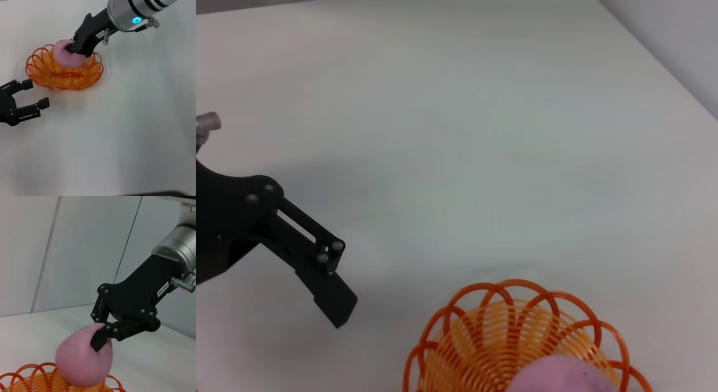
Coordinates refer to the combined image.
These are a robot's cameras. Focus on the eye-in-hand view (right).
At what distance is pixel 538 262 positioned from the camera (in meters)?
0.35

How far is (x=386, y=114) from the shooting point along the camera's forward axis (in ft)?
1.50

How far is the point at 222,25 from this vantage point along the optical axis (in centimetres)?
55.2

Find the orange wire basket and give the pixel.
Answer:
(473, 344)

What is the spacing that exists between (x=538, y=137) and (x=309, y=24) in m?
0.30

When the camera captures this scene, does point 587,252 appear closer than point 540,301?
No

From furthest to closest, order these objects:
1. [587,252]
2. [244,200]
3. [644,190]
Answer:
[644,190] > [587,252] > [244,200]

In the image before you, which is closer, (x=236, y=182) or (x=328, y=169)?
(x=236, y=182)

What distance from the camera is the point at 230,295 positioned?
32.5 centimetres

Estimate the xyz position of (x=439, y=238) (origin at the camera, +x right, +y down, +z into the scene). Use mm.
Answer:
(-17, 30, 360)

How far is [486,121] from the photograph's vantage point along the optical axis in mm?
452

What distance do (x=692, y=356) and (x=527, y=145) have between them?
8.21 inches

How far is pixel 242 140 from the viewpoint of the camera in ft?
1.40

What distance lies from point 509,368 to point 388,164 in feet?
0.65

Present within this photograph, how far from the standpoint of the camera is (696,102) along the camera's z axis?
1.564 feet

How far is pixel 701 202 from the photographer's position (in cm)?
39.0

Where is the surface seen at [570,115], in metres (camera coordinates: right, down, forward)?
(0.101, -0.077, 0.461)

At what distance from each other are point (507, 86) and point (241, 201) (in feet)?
1.11
